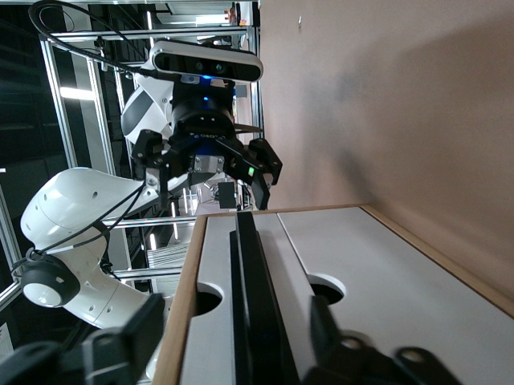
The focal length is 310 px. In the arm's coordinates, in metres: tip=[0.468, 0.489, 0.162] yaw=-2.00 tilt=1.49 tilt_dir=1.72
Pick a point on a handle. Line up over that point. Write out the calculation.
Handle: at (257, 305)
Where the gripper would land: (238, 306)
Error right in the picture ≈ 0.013 m
Error up in the picture ≈ 0.020 m
Picture right, in the arm's axes = (cos(yaw), sin(yaw)) = (cos(-2.00), sin(-2.00)) = (-0.416, -0.909)
Picture up, in the arm's axes = (-sin(yaw), cos(yaw)) = (0.909, -0.416)
Move = error right × picture right + error up × picture up = 0.013 × (-0.416, -0.909) + 0.020 × (0.909, -0.416) = (0.013, -0.020) m
Target = tip + move = (0.468, 0.489) + (0.013, -0.020) = (0.481, 0.469) m
Distance to move = √(0.013² + (-0.020)²) = 0.024 m
Lined up before the move (within 0.02 m)? 0.024 ≥ 0.02, so no
